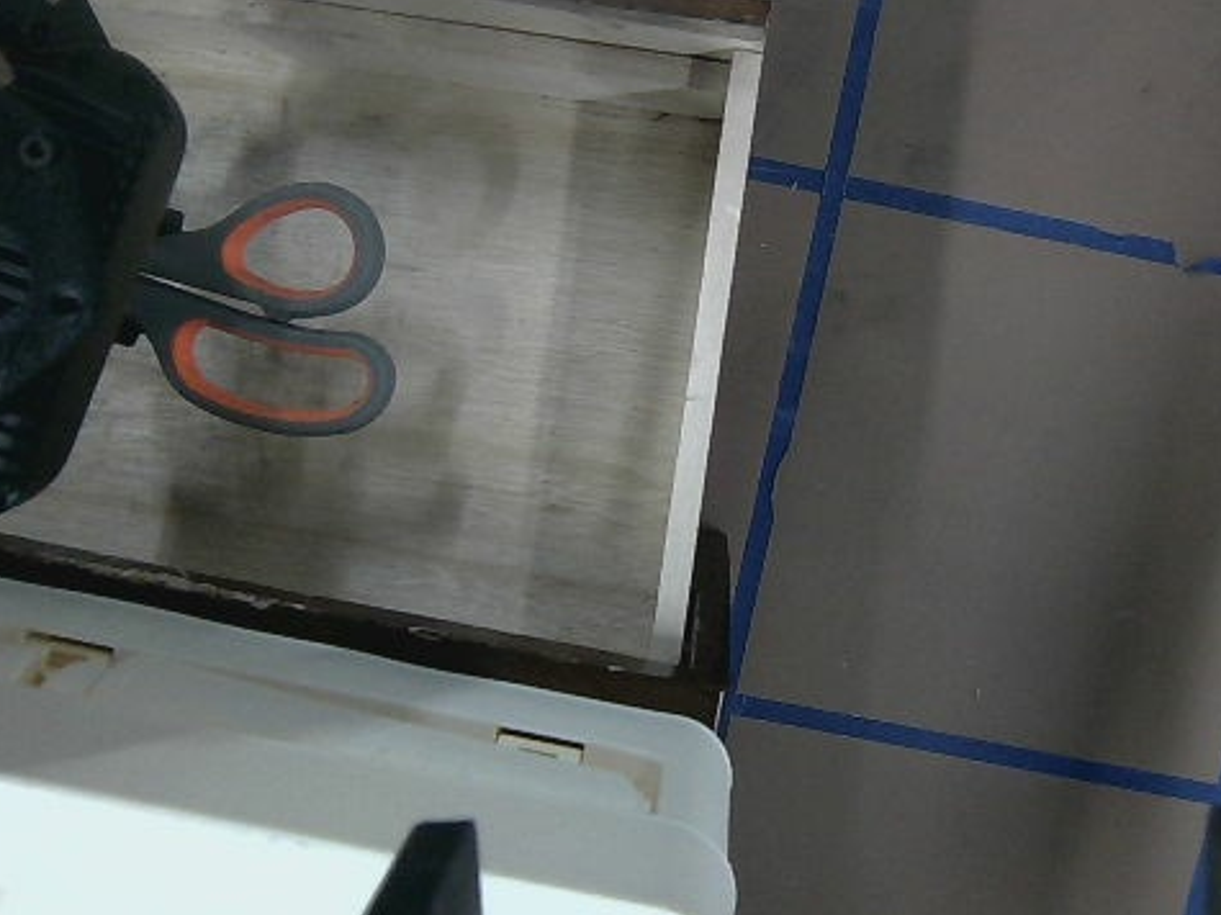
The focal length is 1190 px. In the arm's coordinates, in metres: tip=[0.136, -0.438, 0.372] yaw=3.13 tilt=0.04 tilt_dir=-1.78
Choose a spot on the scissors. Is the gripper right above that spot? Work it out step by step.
Scissors: at (170, 325)
Going straight down, the gripper lands at: (770, 482)
Gap right in the picture ≈ -0.189 m
Gap up in the picture ≈ 0.073 m
Picture right, in the arm's axes = (cos(yaw), sin(yaw)) = (cos(3.13), sin(3.13)) = (-1.000, 0.012)
Picture up, in the arm's axes = (-sin(yaw), cos(yaw)) = (-0.012, -1.000)
Move = gap right × picture right + gap up × picture up = -0.189 × (-1.000, 0.012) + 0.073 × (-0.012, -1.000) = (0.188, -0.075) m
Target = tip + move = (0.136, -0.438) + (0.188, -0.075) = (0.324, -0.513) m
Distance to move = √(0.188² + (-0.075)²) = 0.202 m
Lined up (within 0.02 m)? 0.202 ≥ 0.02, so no
